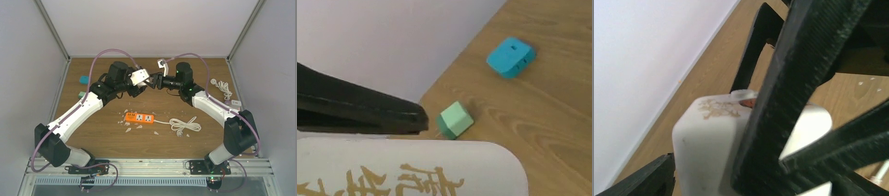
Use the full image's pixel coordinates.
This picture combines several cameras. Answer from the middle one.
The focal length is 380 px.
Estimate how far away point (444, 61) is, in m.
0.73
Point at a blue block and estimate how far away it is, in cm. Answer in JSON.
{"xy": [512, 57], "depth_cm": 54.0}
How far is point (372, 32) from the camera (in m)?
0.67
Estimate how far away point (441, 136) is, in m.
0.57
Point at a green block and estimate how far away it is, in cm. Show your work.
Position in the image: (456, 120)
Edge pixels: (440, 131), (467, 109)
Span in the image = √((467 - 440)² + (131 - 109)²) = 35 px
Actual span ≈ 4.8 cm
Depth = focal length · actual span / span in the image = 380 · 4.8 / 35 = 52.1 cm
